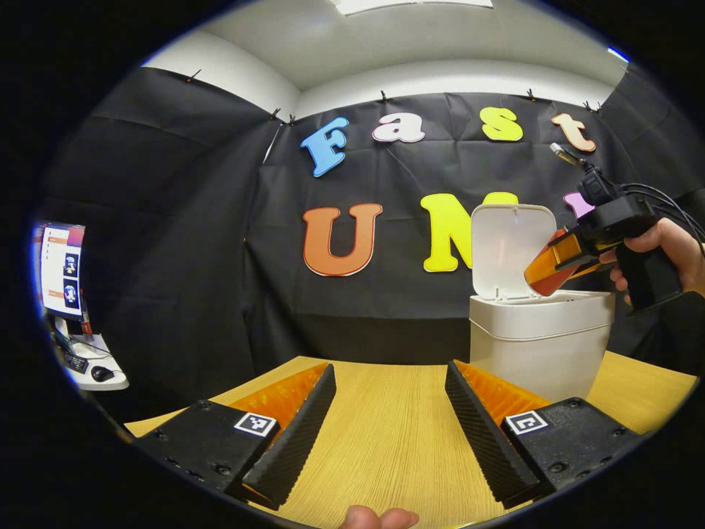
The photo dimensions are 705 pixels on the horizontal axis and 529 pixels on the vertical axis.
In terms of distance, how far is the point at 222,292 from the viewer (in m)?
0.725

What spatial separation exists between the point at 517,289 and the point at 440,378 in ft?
1.147

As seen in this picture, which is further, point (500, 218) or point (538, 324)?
point (500, 218)

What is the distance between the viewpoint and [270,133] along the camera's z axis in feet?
2.930

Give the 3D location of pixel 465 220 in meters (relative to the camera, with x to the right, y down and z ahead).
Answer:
(0.351, -0.160, 0.667)

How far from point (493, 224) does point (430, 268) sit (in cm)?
36.4

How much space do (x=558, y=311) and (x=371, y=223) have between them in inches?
25.60

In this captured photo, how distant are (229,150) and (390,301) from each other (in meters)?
0.877

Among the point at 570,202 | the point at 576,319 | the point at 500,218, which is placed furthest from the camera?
the point at 570,202

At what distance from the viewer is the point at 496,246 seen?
13.64 inches

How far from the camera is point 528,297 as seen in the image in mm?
330

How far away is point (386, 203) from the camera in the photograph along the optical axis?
2.514 ft

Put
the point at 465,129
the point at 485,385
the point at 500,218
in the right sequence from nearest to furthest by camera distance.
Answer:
the point at 485,385, the point at 500,218, the point at 465,129

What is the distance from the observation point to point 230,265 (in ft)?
2.516

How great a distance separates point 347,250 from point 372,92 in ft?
2.984

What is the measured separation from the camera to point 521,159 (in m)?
0.605

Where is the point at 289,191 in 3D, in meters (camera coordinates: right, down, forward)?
(-0.257, -0.323, 0.867)

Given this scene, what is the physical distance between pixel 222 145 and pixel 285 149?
0.994 feet

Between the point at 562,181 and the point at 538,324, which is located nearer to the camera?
the point at 538,324

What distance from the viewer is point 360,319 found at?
0.734 m

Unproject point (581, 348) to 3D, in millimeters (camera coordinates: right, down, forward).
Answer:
(268, 118, 161)

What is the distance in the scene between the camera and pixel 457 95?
2.262 ft

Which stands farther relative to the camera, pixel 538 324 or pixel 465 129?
pixel 465 129
